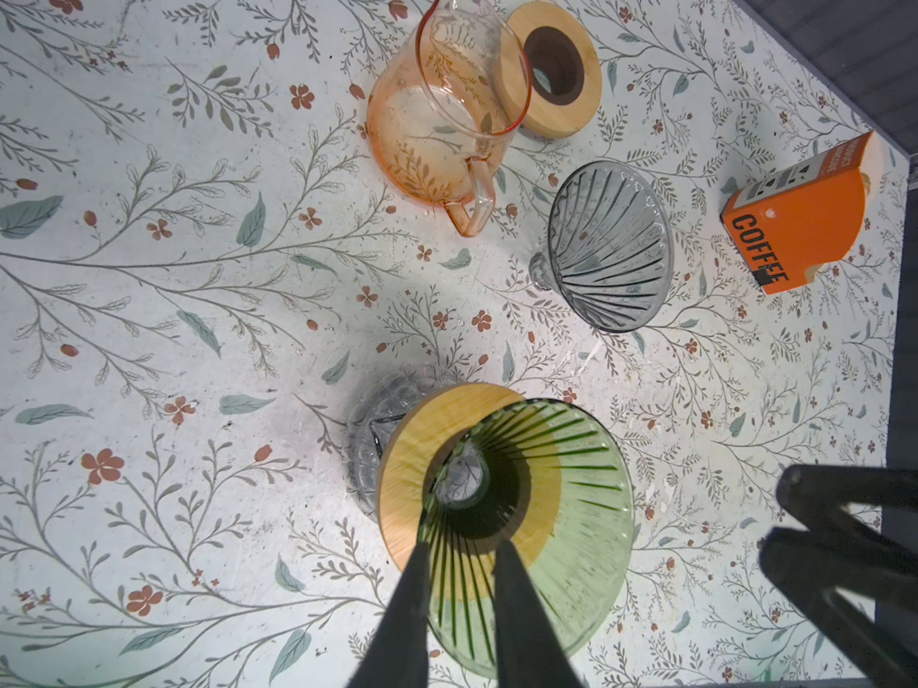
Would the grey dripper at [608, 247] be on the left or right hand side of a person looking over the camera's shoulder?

Right.

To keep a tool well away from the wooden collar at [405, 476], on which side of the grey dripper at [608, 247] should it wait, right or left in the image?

Right.

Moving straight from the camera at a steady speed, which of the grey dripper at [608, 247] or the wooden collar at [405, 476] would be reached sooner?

The wooden collar.

